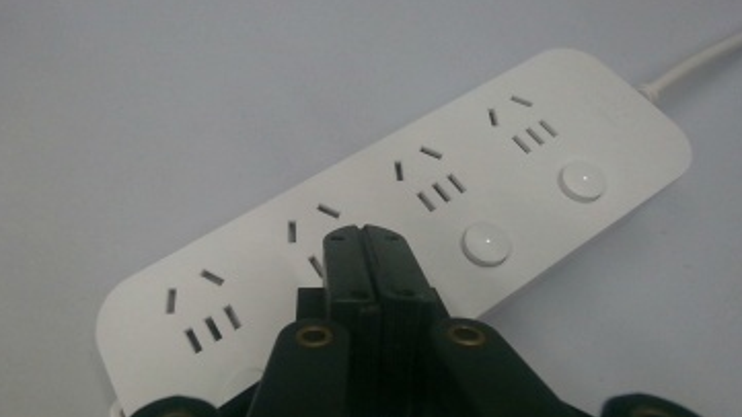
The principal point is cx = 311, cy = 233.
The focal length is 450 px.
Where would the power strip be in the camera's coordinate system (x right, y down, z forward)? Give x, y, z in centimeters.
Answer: [6.9, -2.1, 14.9]
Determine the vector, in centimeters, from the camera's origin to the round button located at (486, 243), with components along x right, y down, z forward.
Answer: [5.4, 0.3, 13.7]
